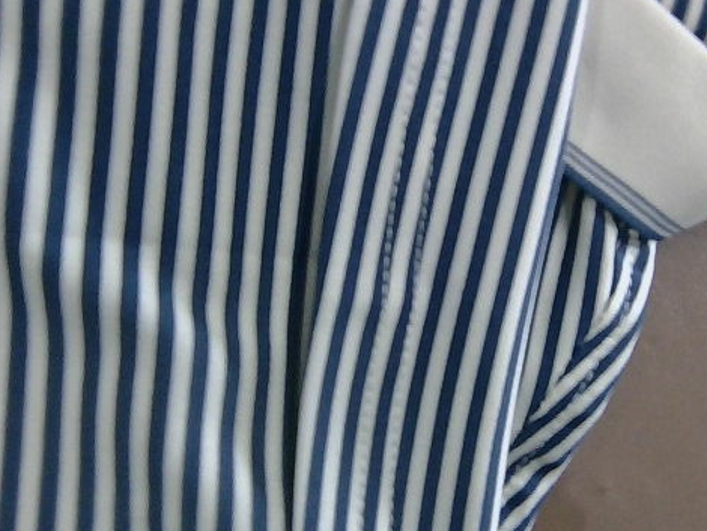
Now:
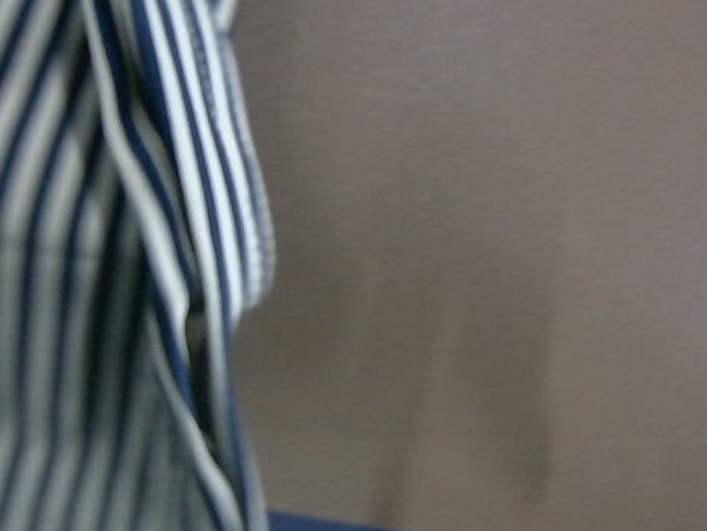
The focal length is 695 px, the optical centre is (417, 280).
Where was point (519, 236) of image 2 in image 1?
out of view
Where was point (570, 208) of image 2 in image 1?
out of view
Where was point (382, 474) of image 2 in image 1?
out of view
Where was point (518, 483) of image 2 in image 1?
out of view
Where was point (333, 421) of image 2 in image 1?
out of view
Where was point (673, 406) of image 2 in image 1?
out of view
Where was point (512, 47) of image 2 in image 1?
out of view
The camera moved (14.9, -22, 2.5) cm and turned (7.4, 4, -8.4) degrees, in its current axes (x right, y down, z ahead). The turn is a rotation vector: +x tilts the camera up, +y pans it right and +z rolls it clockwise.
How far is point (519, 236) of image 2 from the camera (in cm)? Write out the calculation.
In image 1: out of view, so can't triangulate
Estimated depth ≈ 18.2 cm
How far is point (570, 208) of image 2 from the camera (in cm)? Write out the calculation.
In image 1: out of view, so can't triangulate
Estimated depth ≈ 18.8 cm
